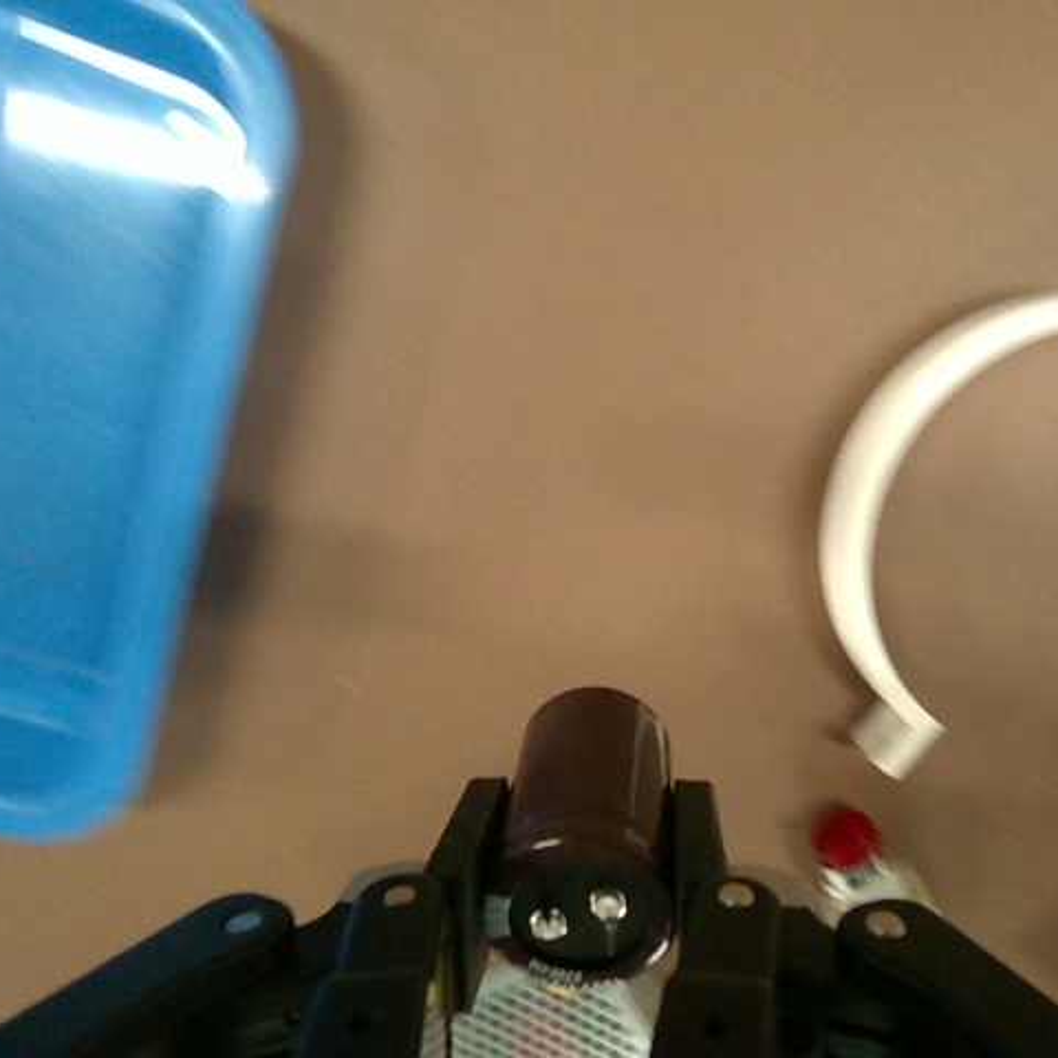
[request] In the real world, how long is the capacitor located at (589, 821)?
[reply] Approx. 52 mm
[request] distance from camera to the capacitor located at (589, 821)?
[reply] Approx. 133 mm
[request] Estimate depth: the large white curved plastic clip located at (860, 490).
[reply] Approx. 269 mm
